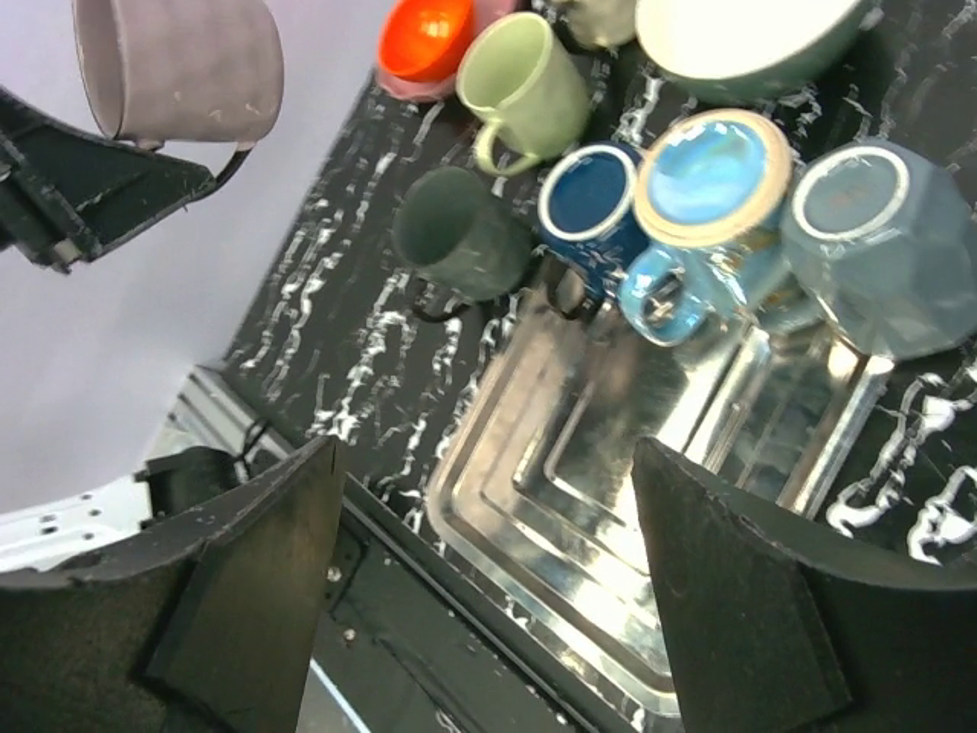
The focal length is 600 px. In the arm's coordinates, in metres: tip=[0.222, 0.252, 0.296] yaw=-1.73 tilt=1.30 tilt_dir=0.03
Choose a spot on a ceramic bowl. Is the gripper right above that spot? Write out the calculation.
Ceramic bowl: pixel (757, 49)
Where the gripper would land: (746, 541)
Offset right in the image ~ 0.069 m
Offset up in the image ~ 0.288 m
Image right, in the arm's axes = (cos(yaw), sin(yaw)) = (cos(-1.73), sin(-1.73)) = (-0.159, -0.987)
Image up, in the arm's axes = (-sin(yaw), cos(yaw)) = (0.987, -0.159)
Move = offset right * image right + offset up * image up = 0.069 * (-0.159, -0.987) + 0.288 * (0.987, -0.159) = (0.273, -0.114) m
Target = tip + move = (0.222, 0.252) + (0.273, -0.114) = (0.495, 0.138) m
Distance to move = sqrt(0.273**2 + (-0.114)**2) = 0.296 m
Lined up (within 0.02 m)? 0.296 >= 0.02, so no
